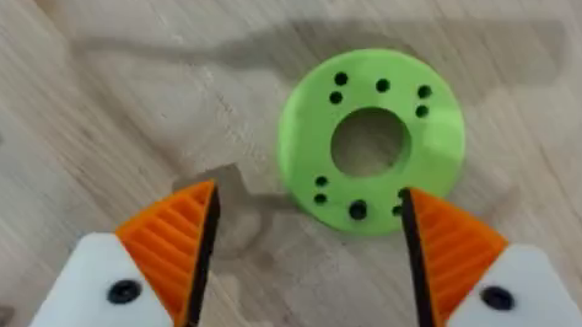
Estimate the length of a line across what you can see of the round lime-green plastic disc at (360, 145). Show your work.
True span ≈ 8.6 cm
Edge pixels: (292, 195), (446, 83)
Apparent span = √((446 - 292)² + (195 - 83)²) = 190 px
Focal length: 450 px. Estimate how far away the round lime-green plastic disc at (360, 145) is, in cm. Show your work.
Depth = focal length · true span / apparent span = 450 · 8.6 / 190 = 20.4 cm
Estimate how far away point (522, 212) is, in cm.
23.9
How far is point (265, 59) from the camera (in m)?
0.221
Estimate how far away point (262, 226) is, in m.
0.241
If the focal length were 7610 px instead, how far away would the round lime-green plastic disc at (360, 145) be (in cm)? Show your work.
Depth = focal length · true span / apparent span = 7610 · 8.6 / 190 = 344.5 cm
